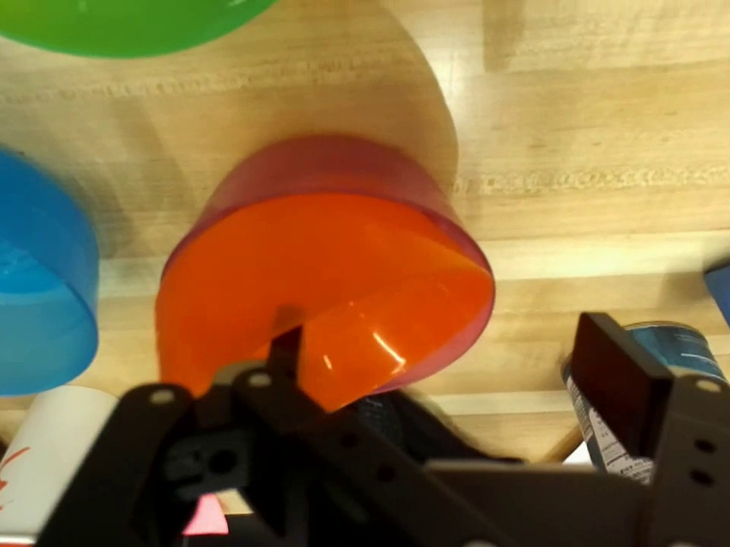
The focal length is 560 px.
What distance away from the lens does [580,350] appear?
16.2 cm

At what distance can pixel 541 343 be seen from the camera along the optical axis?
30.4 centimetres

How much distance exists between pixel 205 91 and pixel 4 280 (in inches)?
5.67

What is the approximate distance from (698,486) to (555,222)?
0.543 feet

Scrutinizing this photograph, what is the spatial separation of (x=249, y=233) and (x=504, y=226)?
130 mm

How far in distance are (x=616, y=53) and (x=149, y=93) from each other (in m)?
0.154

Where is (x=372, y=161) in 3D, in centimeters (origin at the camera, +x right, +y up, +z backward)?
(0.2, 3.6, -17.9)

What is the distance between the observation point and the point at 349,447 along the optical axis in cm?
8.9

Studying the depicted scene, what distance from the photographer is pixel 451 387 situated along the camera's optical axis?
0.337m

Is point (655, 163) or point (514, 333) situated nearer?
point (655, 163)

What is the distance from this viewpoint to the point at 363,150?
0.189 meters

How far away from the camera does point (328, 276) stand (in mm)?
138

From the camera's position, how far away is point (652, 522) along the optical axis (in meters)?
0.074

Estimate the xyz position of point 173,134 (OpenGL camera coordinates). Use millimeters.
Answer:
(-69, 50, -198)

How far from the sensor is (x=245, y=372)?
0.385 feet

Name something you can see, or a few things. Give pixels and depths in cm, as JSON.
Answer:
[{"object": "orange bowl", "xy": [325, 243], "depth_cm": 14.0}, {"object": "green bowl", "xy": [112, 30], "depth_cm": 13.0}, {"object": "pink bowl", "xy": [325, 163], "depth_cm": 17.1}]

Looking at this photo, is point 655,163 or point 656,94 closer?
point 656,94

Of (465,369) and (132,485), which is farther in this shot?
(465,369)
